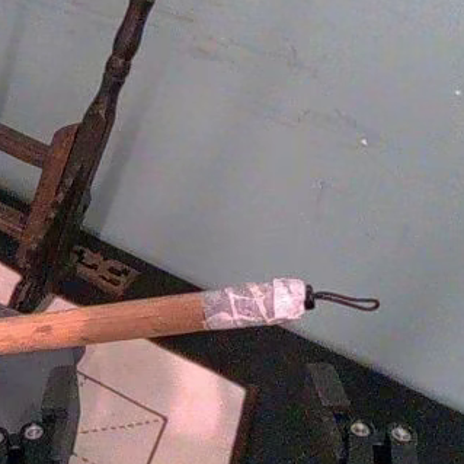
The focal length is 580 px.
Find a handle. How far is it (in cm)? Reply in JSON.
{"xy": [278, 301], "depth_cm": 18.2}
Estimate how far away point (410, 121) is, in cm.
37.3
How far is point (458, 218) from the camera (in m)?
0.386
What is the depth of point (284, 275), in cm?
43.6
